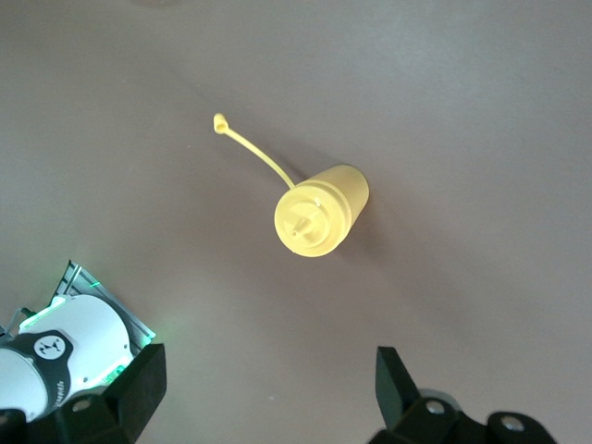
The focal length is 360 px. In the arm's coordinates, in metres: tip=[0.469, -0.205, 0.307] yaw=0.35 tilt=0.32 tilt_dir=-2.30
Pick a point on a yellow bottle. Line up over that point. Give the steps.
Yellow bottle: at (320, 211)
Where the gripper would land: (332, 251)
Error right in the picture ≈ -0.008 m
Error up in the picture ≈ 0.036 m
Picture right, in the arm's axes = (cos(yaw), sin(yaw)) = (cos(0.35), sin(0.35)) = (0.939, 0.343)
Picture up, in the arm's axes = (-sin(yaw), cos(yaw)) = (-0.343, 0.939)
Move = error right × picture right + error up × picture up = -0.008 × (0.939, 0.343) + 0.036 × (-0.343, 0.939) = (-0.020, 0.031) m
Target = tip + move = (0.469, -0.205) + (-0.020, 0.031) = (0.449, -0.174) m
Distance to move = √((-0.020)² + 0.031²) = 0.037 m
Lined up before the move (within 0.02 m)? 0.037 ≥ 0.02, so no
